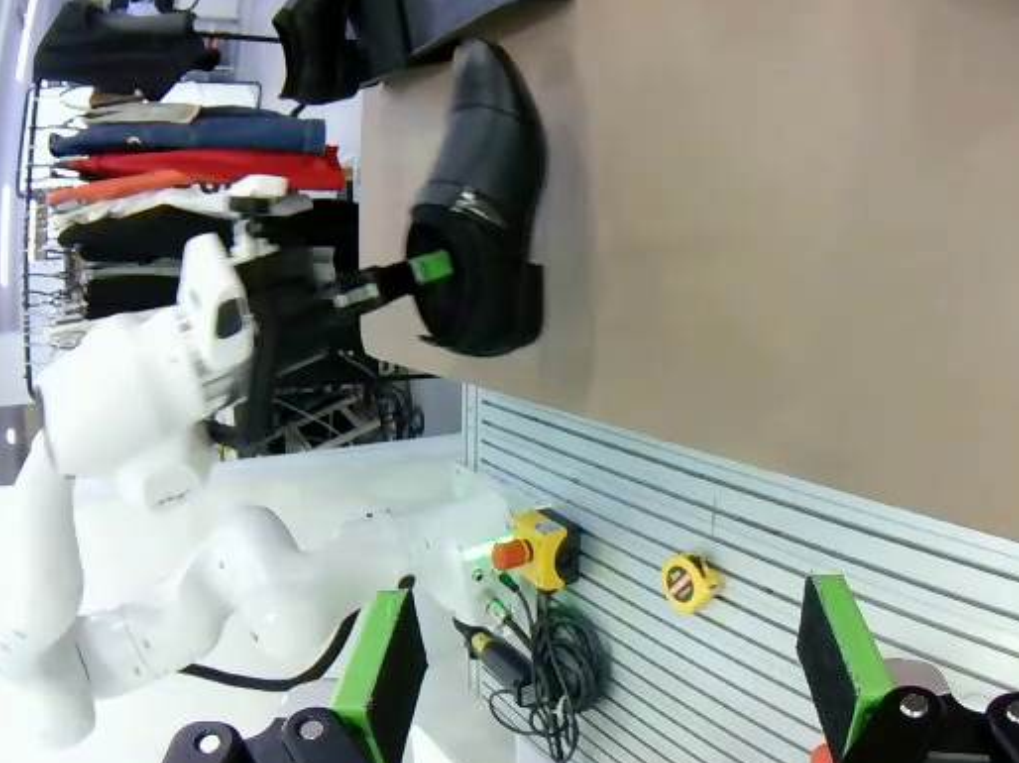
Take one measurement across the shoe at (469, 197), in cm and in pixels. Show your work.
True size ~ 10.1 cm
Endpoints: (417, 197), (538, 199)
Apparent size = sqrt((538 - 417)**2 + (199 - 197)**2) = 121 px
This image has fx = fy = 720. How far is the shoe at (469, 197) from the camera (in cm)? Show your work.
Depth = focal length * true size / apparent size = 720 * 10.1 / 121 = 60.1 cm
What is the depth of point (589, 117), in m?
0.587
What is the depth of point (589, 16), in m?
0.573
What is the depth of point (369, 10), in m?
0.754
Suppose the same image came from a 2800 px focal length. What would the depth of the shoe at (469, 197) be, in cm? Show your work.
Depth = focal length * true size / apparent size = 2800 * 10.1 / 121 = 233.7 cm
